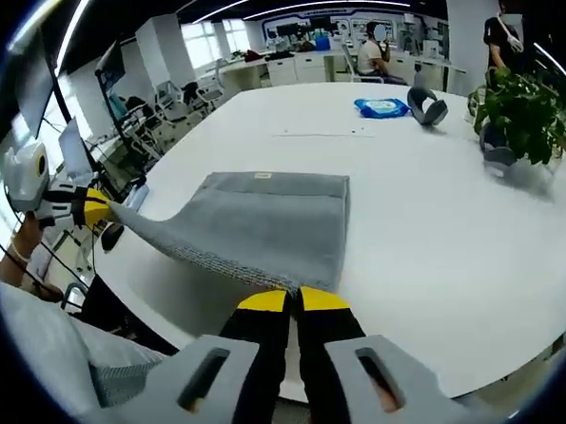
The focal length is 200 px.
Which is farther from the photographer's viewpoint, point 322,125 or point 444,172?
point 322,125

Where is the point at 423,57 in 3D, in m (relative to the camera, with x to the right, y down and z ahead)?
(2.014, -2.169, 1.672)

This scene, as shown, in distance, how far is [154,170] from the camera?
0.622 metres

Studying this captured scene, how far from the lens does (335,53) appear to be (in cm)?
194.3

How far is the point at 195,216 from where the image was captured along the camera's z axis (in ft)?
1.253

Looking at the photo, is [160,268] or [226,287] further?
[160,268]

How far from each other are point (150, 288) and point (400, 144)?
0.651 meters

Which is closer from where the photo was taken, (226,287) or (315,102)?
(226,287)

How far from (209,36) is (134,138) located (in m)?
4.433

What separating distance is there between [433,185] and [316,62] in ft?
8.454

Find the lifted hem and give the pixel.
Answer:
[224, 259]

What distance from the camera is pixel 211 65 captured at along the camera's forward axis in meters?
4.004

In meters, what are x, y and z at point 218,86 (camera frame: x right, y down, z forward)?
(-0.953, -1.806, 2.390)

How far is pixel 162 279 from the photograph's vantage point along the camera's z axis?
0.313 metres

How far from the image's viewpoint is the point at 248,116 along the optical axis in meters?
0.735

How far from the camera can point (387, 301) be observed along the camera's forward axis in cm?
22.3

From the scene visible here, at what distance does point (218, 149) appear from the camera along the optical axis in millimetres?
588

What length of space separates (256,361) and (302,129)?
0.590 meters
